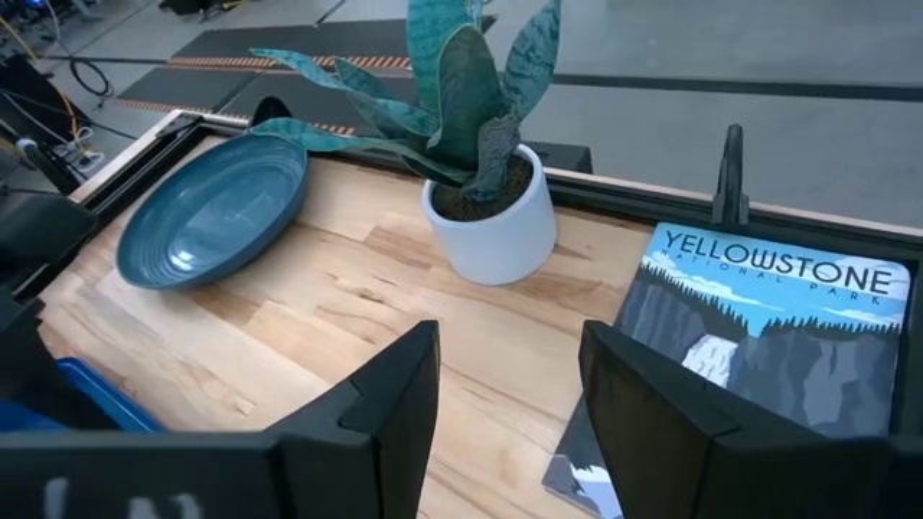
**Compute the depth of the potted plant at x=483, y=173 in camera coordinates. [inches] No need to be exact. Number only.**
12

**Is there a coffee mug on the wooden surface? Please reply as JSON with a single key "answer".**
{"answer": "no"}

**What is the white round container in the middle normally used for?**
Holding a plant

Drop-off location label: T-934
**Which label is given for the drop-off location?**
The drop-off location is labelled T-934.

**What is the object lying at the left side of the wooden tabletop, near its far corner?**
It is a blue oval dish.

